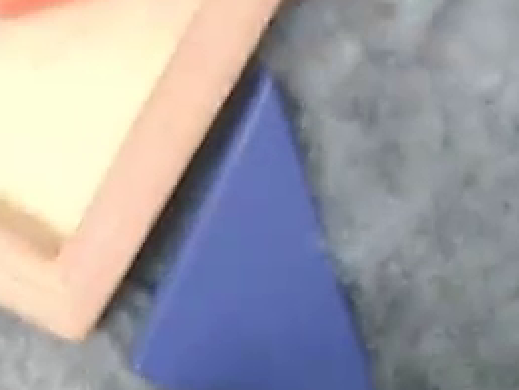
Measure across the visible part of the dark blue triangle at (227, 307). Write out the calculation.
Actual size ≈ 3.3 cm
Opposite edges: (135, 337), (336, 272)
Size in the image = √((336 - 135)² + (337 - 272)²) = 211 px
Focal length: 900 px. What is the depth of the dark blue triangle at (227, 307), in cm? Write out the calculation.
Depth = focal length × actual size / size in the image = 900 × 3.3 / 211 = 14.1 cm
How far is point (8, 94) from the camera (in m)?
0.134
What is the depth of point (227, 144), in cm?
13.5
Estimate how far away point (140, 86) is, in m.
0.134
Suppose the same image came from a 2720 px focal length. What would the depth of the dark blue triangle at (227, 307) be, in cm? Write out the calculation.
Depth = focal length × actual size / size in the image = 2720 × 3.3 / 211 = 42.5 cm
